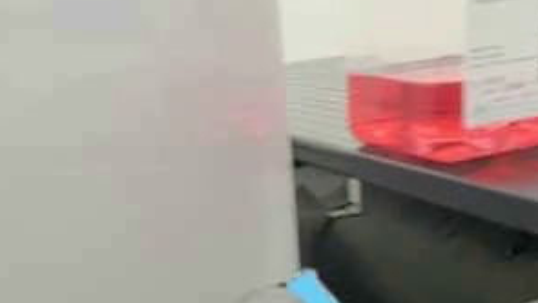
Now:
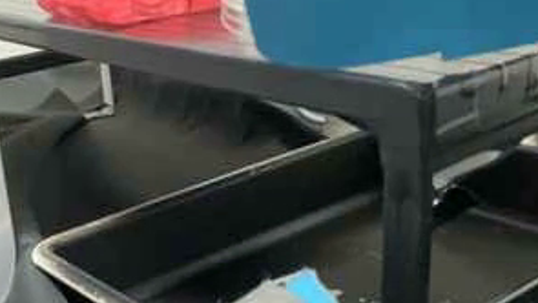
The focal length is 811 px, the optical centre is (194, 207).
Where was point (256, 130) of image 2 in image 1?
[524, 246]
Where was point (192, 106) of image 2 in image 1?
[449, 213]
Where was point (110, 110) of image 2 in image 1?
[356, 209]
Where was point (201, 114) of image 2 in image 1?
[460, 221]
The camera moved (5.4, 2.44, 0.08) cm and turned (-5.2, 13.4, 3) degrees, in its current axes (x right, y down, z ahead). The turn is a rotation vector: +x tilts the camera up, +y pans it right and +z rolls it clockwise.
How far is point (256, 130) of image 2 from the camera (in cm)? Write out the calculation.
Same point in image 1: (524, 246)
Lens distortion: small
Corrected for the turn = (524, 246) rotated by (5.2, -13.4, -3) degrees = (318, 160)
Shift in x = 318 − 256 = 62 px
Pixels from centre = 318 − 194 = 124 px
Depth = (focal length × move right − pixels from centre × move ahead) / shift = (811 × 5.4 − 124 × 0.08) / 62 = (4379.4 − 9.92) / 62 = 4369.48 / 62 = 70.5 cm
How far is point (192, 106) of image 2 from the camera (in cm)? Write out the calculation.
Same point in image 1: (449, 213)
Lens distortion: small
Corrected for the turn = (449, 213) rotated by (5.2, -13.4, -3) degrees = (250, 132)
Shift in x = 250 − 192 = 58 px
Pixels from centre = 250 − 194 = 56 px
Depth = (focal length × move right − pixels from centre × move ahead) / shift = (811 × 5.4 − 56 × 0.08) / 58 = (4379.4 − 4.48) / 58 = 4374.92 / 58 = 75.4 cm
